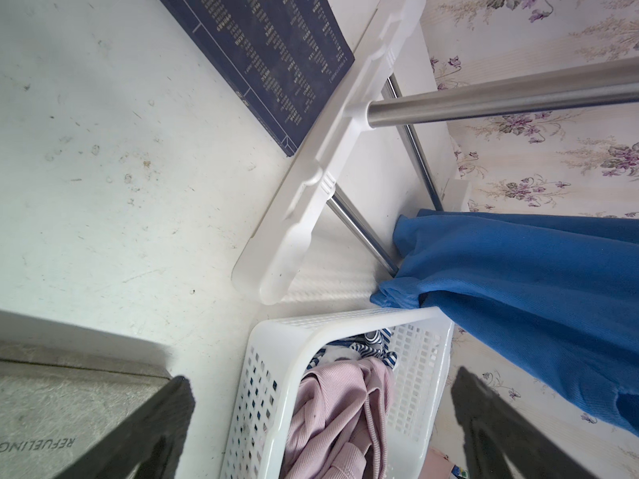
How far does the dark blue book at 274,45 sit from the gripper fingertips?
Approximately 24.8 centimeters
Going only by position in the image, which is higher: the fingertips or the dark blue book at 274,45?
The dark blue book at 274,45
